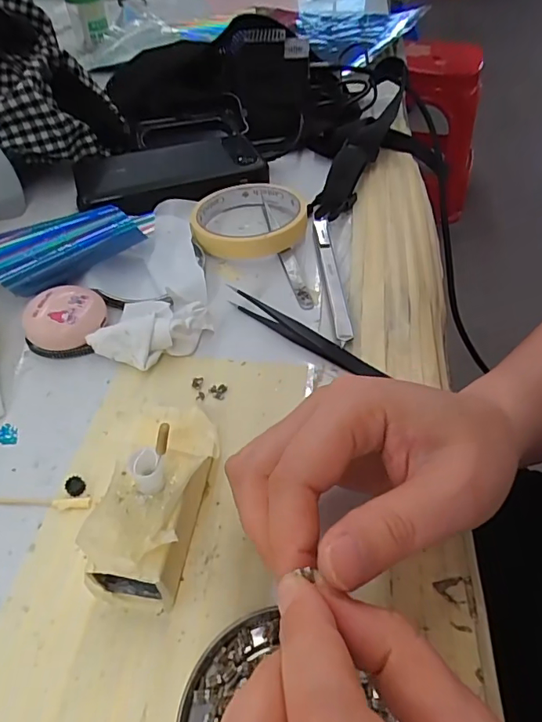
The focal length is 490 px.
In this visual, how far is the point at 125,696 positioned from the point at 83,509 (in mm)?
82

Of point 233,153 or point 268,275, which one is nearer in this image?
point 268,275

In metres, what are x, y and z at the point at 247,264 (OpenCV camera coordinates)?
(-0.017, -0.070, 0.358)

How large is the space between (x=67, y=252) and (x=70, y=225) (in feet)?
0.064

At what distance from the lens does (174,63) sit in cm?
50.1

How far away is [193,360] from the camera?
0.977ft

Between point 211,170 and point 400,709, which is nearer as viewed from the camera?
point 400,709

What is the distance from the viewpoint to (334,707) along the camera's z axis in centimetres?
10.3

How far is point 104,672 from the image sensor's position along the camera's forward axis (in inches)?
7.57

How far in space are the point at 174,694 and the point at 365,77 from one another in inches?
22.57

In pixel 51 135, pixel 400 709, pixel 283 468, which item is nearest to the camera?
pixel 400 709

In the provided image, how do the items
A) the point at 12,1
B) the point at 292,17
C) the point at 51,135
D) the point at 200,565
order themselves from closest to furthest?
1. the point at 200,565
2. the point at 51,135
3. the point at 12,1
4. the point at 292,17

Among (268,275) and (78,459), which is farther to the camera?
(268,275)

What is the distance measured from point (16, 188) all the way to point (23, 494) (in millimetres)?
278

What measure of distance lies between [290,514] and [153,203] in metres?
0.316

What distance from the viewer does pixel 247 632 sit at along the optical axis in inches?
7.71

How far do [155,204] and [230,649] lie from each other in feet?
1.067

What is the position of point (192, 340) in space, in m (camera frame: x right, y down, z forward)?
(-0.048, -0.013, 0.304)

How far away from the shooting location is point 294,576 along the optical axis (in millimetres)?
143

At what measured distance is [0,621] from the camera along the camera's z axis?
0.670 ft

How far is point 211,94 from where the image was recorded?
48.5 cm

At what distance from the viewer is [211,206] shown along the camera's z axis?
40.0 centimetres

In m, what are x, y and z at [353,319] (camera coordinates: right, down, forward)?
(0.053, -0.027, 0.318)
